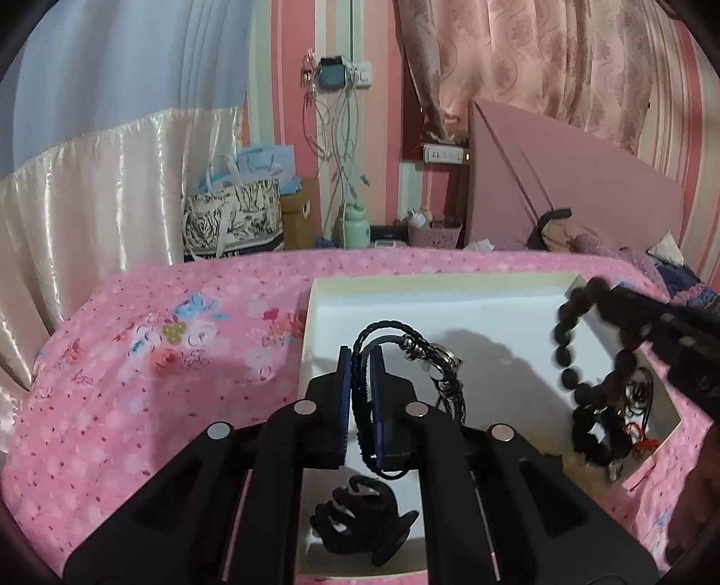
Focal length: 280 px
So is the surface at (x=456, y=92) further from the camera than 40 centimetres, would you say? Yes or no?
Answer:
Yes
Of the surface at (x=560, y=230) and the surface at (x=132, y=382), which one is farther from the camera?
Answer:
The surface at (x=560, y=230)
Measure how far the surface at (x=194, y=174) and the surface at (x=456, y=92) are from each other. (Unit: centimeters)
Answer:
Approx. 86.0 centimetres
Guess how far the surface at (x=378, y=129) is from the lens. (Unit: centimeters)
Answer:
Approx. 83.2 centimetres
